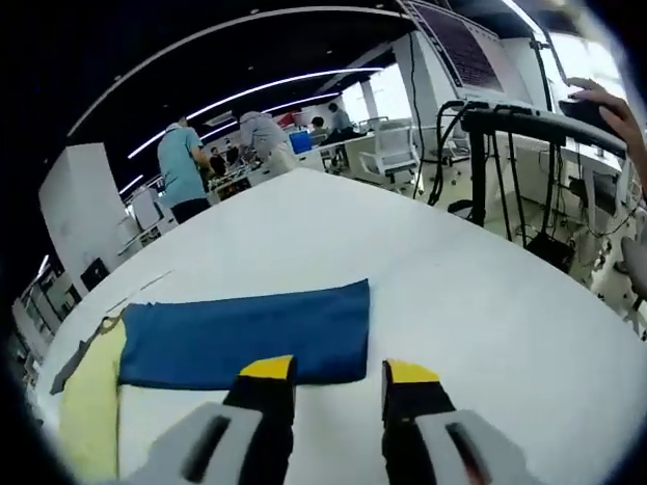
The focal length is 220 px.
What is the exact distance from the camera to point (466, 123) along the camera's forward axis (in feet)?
1.113

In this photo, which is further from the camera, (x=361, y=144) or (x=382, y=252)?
(x=361, y=144)

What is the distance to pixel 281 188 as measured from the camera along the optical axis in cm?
73.8

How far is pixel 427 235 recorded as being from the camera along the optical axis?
0.235m

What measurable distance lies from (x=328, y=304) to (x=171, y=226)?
239.0cm

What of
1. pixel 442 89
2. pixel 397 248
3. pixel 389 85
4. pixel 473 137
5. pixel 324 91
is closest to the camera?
pixel 397 248

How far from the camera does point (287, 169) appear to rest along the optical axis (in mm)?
1907

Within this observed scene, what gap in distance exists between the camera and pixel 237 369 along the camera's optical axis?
5.82 inches

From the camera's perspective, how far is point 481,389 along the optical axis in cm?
8.0

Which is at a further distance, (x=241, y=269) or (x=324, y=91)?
(x=324, y=91)

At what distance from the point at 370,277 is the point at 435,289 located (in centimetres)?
6.3

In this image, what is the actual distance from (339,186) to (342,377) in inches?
18.23

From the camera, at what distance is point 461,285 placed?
0.511ft

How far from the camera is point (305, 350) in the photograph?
0.150 meters

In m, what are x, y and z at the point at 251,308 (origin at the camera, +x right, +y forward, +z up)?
(-0.076, 0.213, -0.068)

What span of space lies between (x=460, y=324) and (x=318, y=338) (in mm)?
108

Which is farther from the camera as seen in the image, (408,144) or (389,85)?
(389,85)

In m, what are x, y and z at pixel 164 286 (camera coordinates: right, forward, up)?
(-0.324, 0.353, -0.082)

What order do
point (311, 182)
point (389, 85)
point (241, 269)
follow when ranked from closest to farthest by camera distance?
point (241, 269) → point (311, 182) → point (389, 85)

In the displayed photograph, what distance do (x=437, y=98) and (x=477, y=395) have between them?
3.846m

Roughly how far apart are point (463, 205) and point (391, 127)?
118.3 centimetres

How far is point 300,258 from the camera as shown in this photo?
277 mm

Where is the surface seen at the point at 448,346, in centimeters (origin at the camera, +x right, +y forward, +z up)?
(8.2, 11.6, -6.8)
